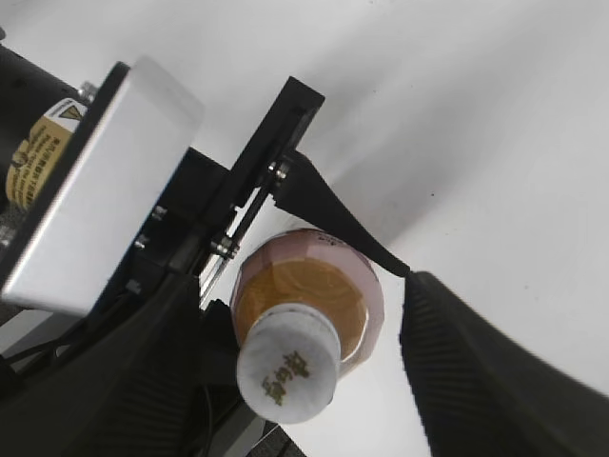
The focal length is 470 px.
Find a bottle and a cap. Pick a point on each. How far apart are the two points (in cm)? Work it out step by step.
Bottle: at (324, 333), depth: about 13.7 cm
Cap: at (288, 364), depth: about 13.3 cm
Difference in the image plane: about 1.3 cm
Depth difference = 13.7 - 13.3 = 0.4 cm
Straight-line distance = sqrt(difference in the image plane^2 + depth difference^2) = sqrt(1.3^2 + 0.4^2) = 1.4 cm
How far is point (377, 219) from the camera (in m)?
0.34
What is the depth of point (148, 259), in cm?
17.1
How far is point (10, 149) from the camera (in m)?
0.18
